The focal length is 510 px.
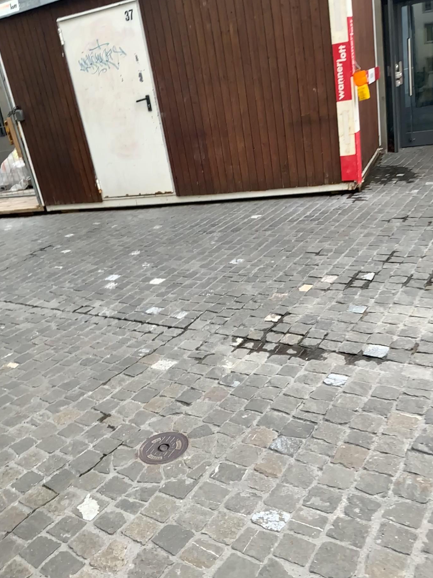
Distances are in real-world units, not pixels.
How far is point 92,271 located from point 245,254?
1294mm

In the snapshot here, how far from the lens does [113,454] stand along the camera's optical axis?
1917mm

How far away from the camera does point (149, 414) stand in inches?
85.4

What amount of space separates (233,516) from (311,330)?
133 centimetres

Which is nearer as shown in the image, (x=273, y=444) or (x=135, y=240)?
(x=273, y=444)

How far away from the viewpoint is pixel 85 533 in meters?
1.56

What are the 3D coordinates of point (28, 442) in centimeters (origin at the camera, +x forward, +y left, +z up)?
(209, 77, -63)

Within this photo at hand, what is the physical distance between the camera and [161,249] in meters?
4.50

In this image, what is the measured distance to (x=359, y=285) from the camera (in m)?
3.11

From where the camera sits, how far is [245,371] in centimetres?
241

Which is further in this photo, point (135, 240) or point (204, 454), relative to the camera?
point (135, 240)

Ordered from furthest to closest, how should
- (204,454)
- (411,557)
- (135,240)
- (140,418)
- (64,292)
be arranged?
(135,240), (64,292), (140,418), (204,454), (411,557)

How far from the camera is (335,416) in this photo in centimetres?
196

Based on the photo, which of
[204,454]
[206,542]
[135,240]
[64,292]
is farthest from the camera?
[135,240]

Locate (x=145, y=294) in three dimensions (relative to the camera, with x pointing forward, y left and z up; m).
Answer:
(3.58, 0.50, -0.04)

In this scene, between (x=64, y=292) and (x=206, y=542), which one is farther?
(x=64, y=292)

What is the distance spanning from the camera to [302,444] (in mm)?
1825

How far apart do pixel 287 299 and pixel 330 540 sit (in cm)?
182

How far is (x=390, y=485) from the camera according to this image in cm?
157

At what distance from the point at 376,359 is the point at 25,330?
219cm

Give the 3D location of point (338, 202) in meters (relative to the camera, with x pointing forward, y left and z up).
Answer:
(4.92, -1.17, 0.84)

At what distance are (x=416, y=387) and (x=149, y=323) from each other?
1608 mm

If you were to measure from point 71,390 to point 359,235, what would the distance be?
8.26ft
